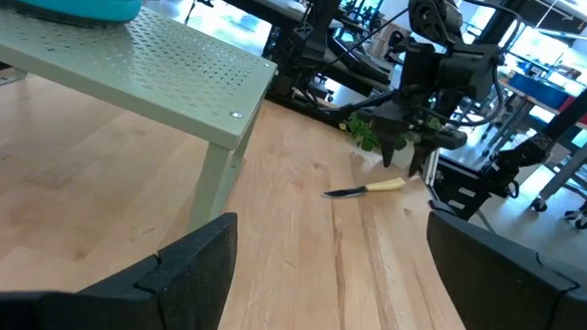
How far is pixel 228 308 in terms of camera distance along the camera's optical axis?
280 millimetres

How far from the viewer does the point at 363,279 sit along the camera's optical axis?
1.222 feet

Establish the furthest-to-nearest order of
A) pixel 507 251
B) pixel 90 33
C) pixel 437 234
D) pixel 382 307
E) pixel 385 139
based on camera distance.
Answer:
pixel 385 139
pixel 382 307
pixel 90 33
pixel 437 234
pixel 507 251

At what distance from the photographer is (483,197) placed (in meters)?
0.82

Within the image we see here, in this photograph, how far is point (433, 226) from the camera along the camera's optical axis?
10.2 cm

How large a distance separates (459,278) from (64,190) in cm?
35.3

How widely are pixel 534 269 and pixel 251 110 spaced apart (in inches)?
8.67

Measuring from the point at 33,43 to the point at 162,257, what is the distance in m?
0.21

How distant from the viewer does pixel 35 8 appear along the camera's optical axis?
239 mm

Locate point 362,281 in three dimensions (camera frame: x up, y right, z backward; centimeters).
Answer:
(-13.4, 7.9, -36.9)

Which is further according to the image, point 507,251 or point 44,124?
point 44,124

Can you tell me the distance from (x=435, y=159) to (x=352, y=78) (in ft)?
1.61

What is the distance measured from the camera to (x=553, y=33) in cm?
403.6

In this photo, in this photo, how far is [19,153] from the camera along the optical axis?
33.5 centimetres

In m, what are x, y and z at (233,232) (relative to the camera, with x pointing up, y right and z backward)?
(-0.021, -0.018, -0.100)

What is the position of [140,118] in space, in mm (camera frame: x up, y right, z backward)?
(69, -224, -476)

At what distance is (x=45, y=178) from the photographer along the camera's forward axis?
0.32 metres

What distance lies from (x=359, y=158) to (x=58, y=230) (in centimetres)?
52.1

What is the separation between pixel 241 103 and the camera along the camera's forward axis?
0.853 ft

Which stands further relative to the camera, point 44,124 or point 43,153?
point 44,124

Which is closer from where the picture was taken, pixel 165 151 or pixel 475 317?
pixel 475 317

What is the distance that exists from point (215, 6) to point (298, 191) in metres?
1.06

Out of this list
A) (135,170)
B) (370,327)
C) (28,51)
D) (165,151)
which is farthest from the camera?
(165,151)
